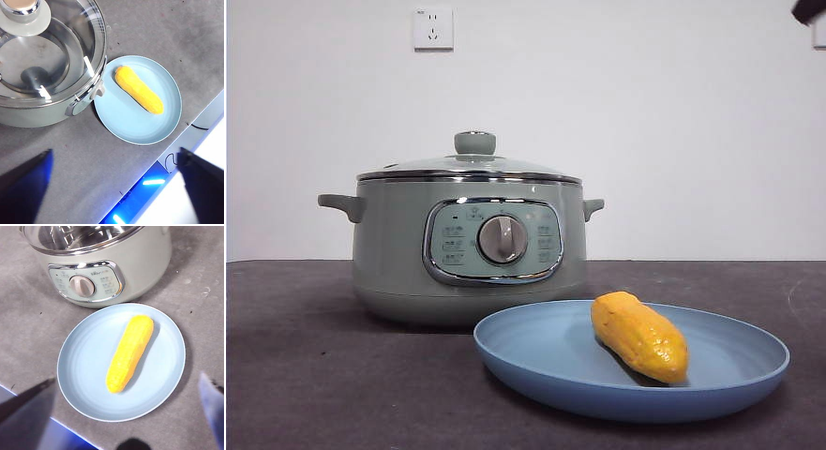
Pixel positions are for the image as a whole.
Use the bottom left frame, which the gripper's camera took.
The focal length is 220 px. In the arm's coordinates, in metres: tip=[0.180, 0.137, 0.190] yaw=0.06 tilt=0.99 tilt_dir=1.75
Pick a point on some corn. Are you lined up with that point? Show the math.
Corn: pixel (130, 352)
Going straight down, the gripper lands at: (153, 440)
Error right in the picture ≈ -0.023 m
Error up in the picture ≈ 0.111 m
Picture right, in the arm's axes = (cos(yaw), sin(yaw)) = (cos(0.06), sin(0.06)) = (0.998, 0.060)
Picture up, in the arm's axes = (-sin(yaw), cos(yaw)) = (-0.060, 0.998)
Move = error right * picture right + error up * picture up = -0.023 * (0.998, 0.060) + 0.111 * (-0.060, 0.998) = (-0.030, 0.109) m
Target = tip + move = (0.180, 0.137) + (-0.030, 0.109) = (0.150, 0.246) m
Distance to move = sqrt((-0.030)^2 + 0.109^2) = 0.113 m
Lined up (within 0.02 m)? 0.113 >= 0.02, so no
